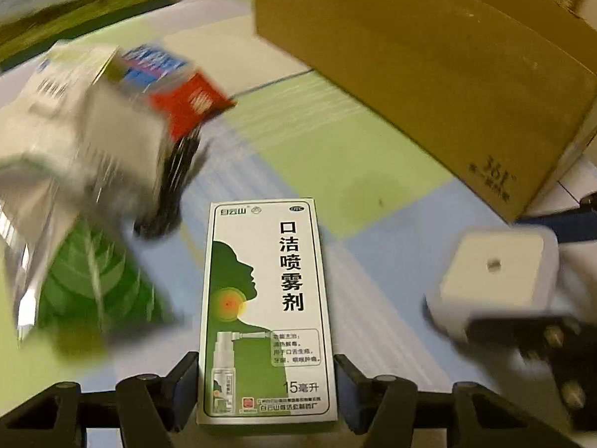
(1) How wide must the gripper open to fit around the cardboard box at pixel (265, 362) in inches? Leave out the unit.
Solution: 2.1
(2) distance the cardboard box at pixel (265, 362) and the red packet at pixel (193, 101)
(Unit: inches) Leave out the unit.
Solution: 8.3
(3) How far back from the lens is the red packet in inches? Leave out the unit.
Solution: 10.3
